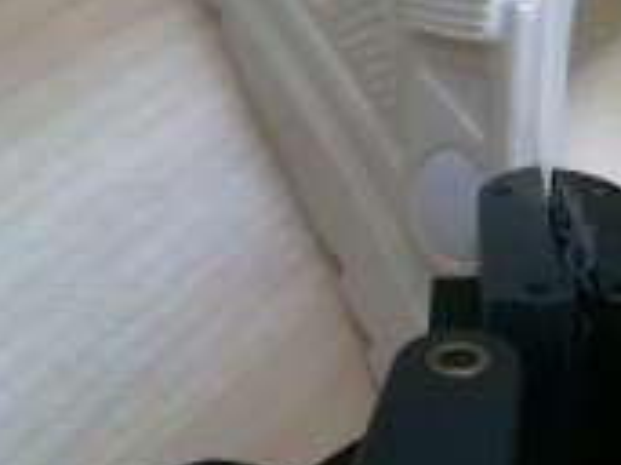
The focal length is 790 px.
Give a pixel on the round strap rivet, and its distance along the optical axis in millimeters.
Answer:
(452, 194), 125 millimeters

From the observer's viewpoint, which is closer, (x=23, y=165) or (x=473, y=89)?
(x=473, y=89)

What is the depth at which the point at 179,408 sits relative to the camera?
149 mm

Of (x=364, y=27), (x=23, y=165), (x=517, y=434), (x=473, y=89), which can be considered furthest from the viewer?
(x=23, y=165)

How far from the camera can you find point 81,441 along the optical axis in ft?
0.476

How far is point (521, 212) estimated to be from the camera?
9.6 cm

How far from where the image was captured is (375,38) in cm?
13.5

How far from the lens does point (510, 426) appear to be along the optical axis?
65 millimetres

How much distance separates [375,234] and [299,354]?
0.030 metres

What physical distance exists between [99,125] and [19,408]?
0.178ft

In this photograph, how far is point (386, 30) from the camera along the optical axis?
0.131 m

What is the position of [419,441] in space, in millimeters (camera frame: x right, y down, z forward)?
(9, 17, 65)

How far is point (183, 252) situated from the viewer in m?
0.158

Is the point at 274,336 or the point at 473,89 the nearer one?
the point at 473,89

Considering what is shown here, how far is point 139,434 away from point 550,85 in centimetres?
9.3

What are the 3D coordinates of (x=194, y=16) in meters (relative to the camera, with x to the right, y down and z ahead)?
(-0.023, -0.046, 0.174)

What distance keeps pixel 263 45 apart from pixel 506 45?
65 mm

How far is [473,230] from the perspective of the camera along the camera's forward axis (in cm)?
12.1
